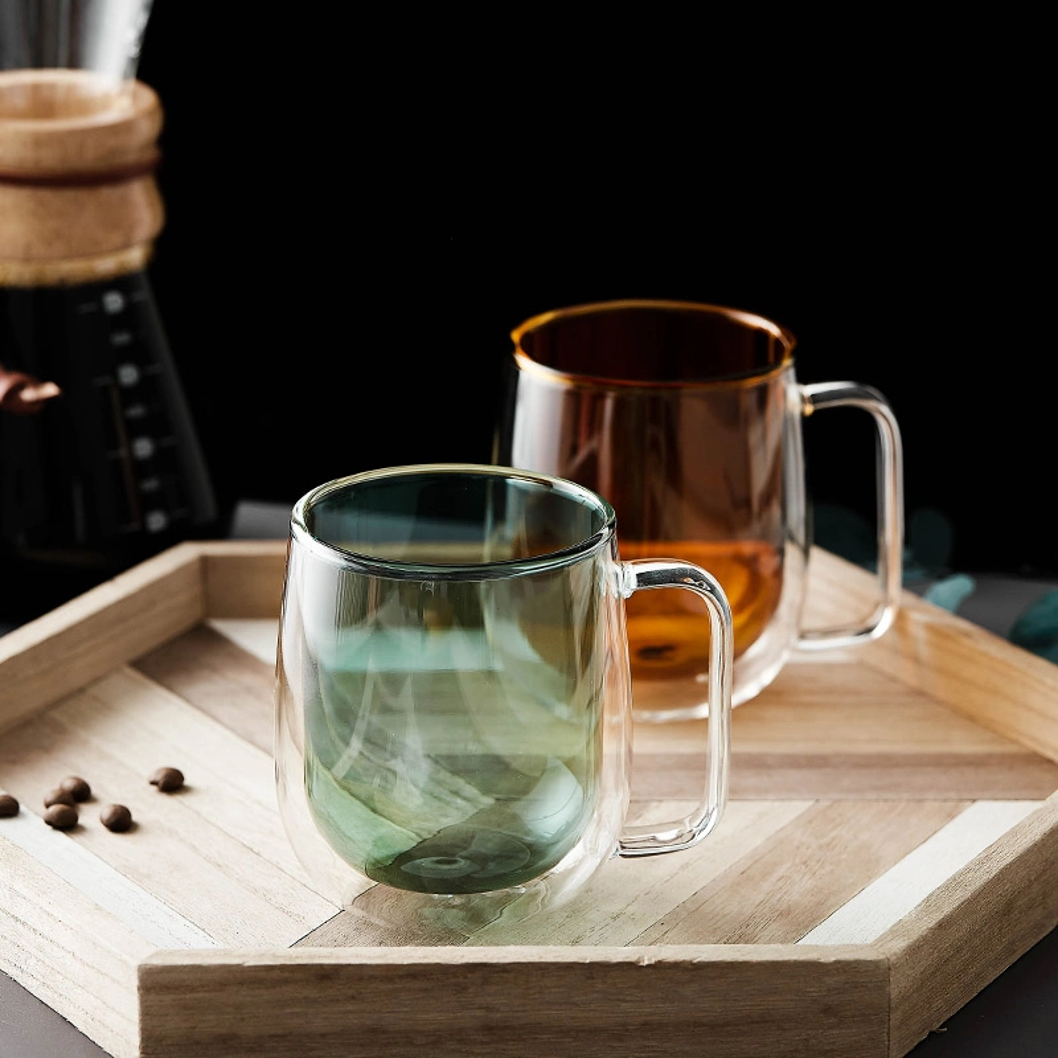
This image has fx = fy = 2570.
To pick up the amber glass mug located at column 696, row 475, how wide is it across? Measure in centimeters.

About 7.7 centimeters

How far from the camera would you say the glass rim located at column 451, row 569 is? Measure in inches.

About 22.9 inches

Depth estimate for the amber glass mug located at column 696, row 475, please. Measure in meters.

About 0.698 meters

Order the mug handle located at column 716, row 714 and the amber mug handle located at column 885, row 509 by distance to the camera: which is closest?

The mug handle

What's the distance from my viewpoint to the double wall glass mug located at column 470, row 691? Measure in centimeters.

About 59.3 centimeters

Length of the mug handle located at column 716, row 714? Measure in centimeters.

About 6.9 centimeters

